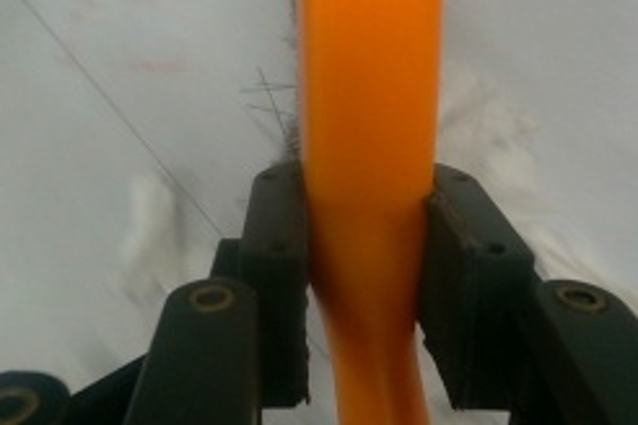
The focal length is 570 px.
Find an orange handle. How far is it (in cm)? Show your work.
Pixel: (372, 63)
Endpoints: (304, 178), (431, 178)
Span in the image = 431 − 304 = 127 px
True span ≈ 2.1 cm
Depth = focal length × true span ÷ span in the image = 570 × 2.1 ÷ 127 = 9.4 cm
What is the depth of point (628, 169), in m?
0.14
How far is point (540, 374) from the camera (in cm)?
7.0
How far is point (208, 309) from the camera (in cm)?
6.9
